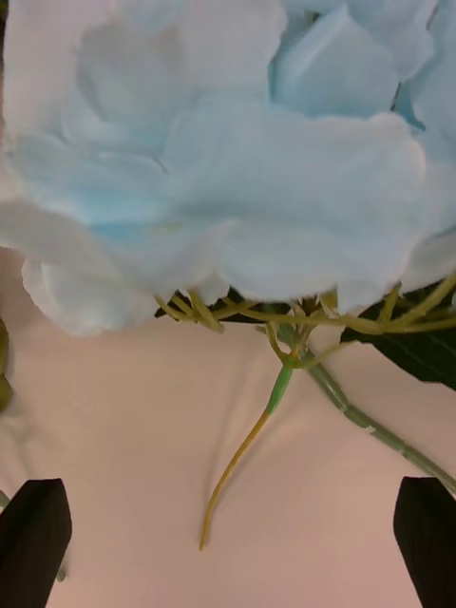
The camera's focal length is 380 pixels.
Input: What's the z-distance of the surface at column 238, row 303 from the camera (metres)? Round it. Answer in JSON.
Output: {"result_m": 0.09}
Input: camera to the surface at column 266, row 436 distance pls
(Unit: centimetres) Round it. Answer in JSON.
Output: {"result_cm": 18}
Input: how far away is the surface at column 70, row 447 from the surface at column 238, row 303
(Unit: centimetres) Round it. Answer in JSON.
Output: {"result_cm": 18}
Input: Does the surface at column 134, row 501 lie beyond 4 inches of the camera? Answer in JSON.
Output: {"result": true}
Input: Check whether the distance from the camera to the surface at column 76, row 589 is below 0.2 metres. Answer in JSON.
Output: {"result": false}
